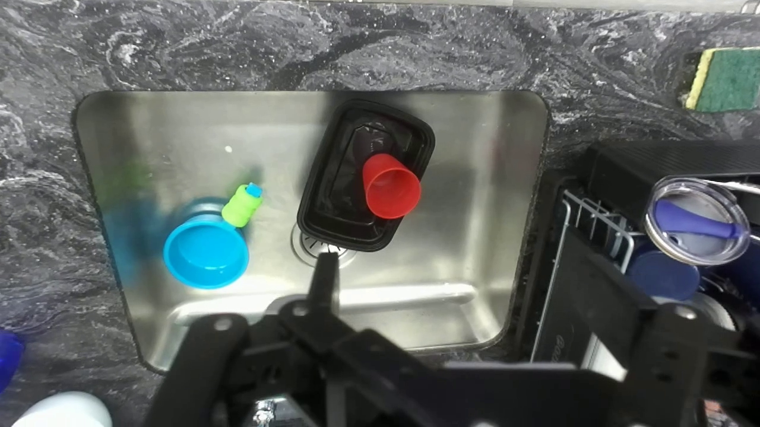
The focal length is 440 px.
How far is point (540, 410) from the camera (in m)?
0.084
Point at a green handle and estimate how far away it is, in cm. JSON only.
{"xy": [241, 206], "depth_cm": 62.7}
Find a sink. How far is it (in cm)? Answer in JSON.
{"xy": [463, 248], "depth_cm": 75.9}
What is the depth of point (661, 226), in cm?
41.2
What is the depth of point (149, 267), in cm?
63.8
